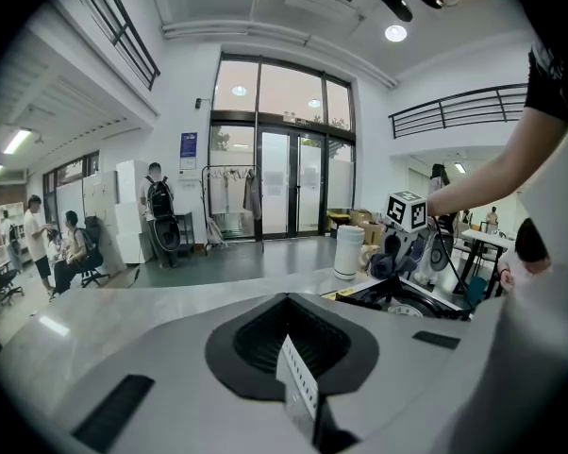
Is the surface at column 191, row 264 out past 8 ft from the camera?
nope
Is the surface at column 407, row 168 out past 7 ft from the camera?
yep
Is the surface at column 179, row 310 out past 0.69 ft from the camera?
yep
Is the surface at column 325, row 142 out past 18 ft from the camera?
nope
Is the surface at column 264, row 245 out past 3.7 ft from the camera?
yep
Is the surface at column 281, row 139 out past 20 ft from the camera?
nope
